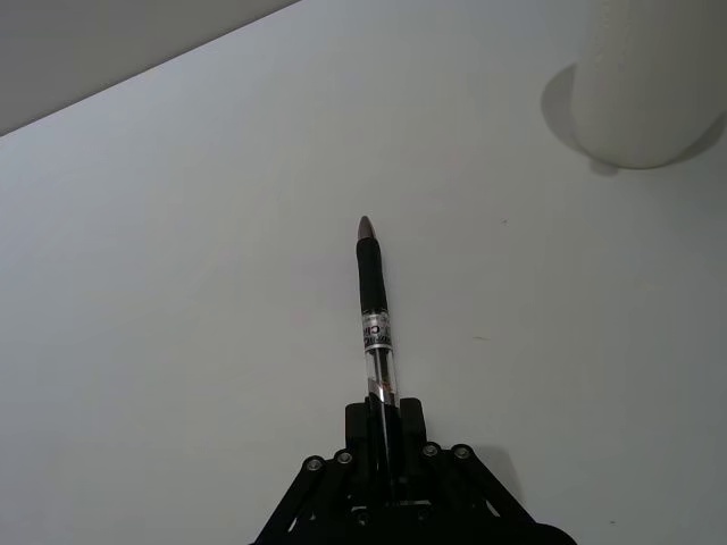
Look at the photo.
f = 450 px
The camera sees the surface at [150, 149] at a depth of 11.3 inches.
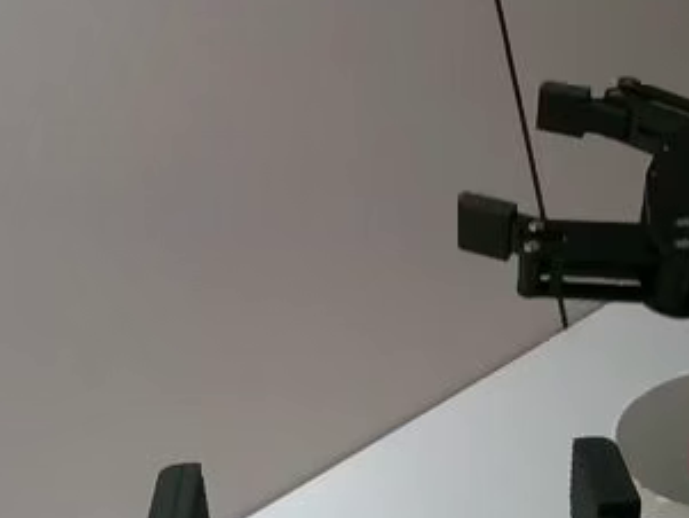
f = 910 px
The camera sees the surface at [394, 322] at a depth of 22.7 inches.
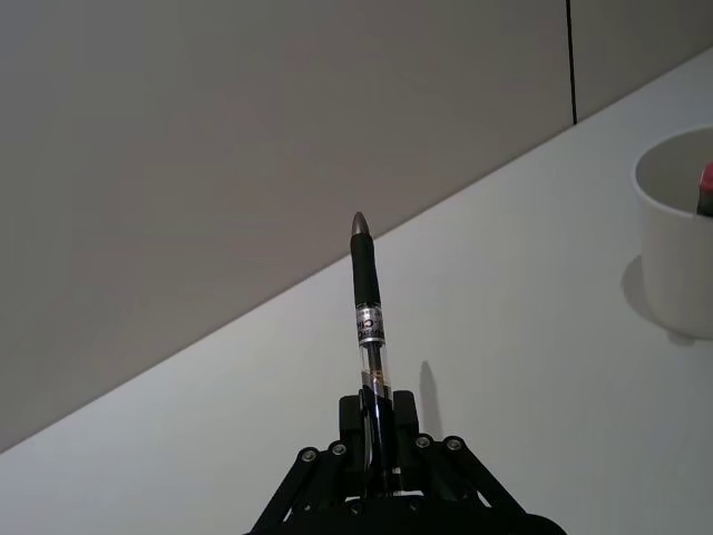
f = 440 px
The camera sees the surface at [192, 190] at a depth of 15.7 inches.
